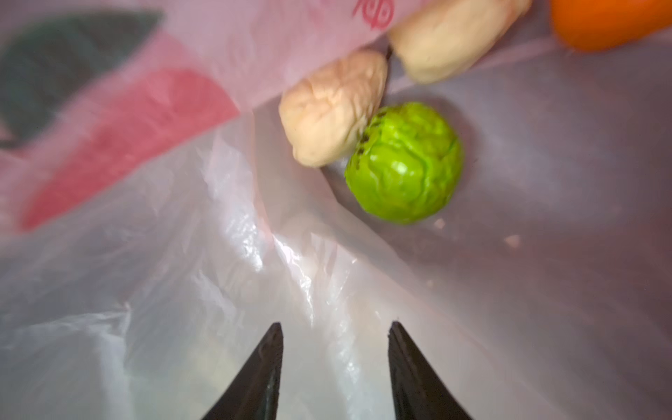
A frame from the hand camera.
[request] ok so point (329, 332) and the orange at (611, 22), which one is further away from the camera in this shot
A: point (329, 332)
B: the orange at (611, 22)
[reply] A: point (329, 332)
[request] How far is the green fruit at (403, 163) from where the picture was taken?
A: 0.074 m
B: 0.127 m
C: 0.043 m
D: 0.217 m
[reply] B: 0.127 m
[request] What depth does the camera see point (324, 88) at?
A: 0.143 m
B: 0.079 m
[reply] A: 0.143 m
